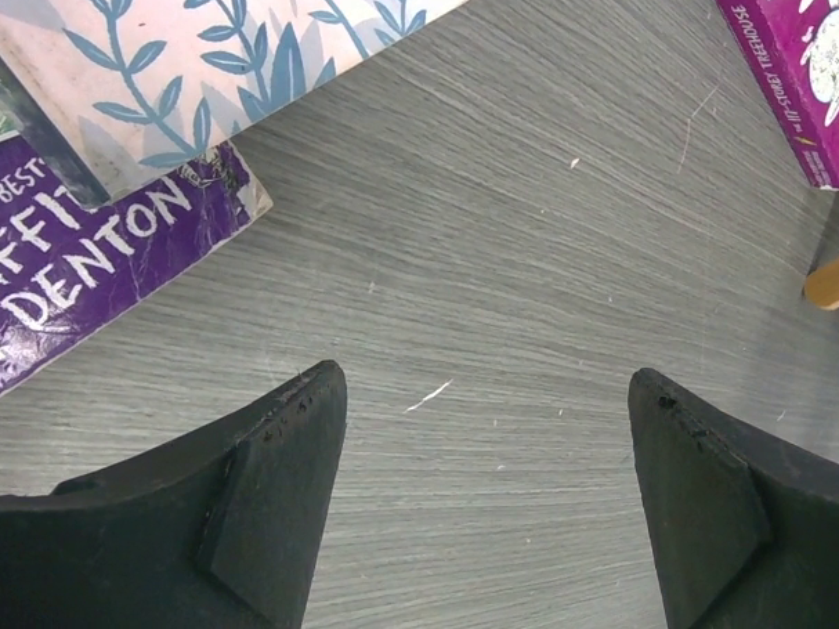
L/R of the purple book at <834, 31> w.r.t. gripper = right
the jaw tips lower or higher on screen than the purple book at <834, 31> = lower
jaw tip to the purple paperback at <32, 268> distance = 11.0 cm
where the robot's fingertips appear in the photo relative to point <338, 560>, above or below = above
